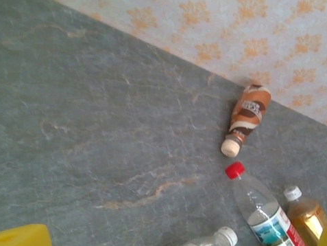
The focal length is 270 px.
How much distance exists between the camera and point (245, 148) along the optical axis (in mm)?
541

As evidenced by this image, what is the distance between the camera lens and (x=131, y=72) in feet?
1.575

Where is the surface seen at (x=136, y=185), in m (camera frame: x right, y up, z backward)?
(-0.040, -0.093, -0.401)

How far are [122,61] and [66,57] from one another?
0.093 m

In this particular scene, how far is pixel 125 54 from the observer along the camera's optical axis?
0.491 meters

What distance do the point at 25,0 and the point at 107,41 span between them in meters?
0.133

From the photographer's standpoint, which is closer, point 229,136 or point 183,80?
point 229,136

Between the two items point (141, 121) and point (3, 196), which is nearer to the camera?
point (3, 196)

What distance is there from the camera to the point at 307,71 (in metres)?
0.560

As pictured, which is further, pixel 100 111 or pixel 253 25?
pixel 253 25

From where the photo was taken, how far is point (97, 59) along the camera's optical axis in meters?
0.458

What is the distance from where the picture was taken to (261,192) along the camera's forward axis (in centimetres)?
44.4

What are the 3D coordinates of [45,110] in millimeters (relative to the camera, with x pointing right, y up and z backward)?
(-163, 16, -385)

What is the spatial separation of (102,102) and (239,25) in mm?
275

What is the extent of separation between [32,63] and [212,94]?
1.075 feet

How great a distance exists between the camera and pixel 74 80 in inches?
16.69

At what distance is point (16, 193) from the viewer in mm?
328

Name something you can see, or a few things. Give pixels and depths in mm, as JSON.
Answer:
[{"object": "brown-red bottle", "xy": [249, 113], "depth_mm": 509}]
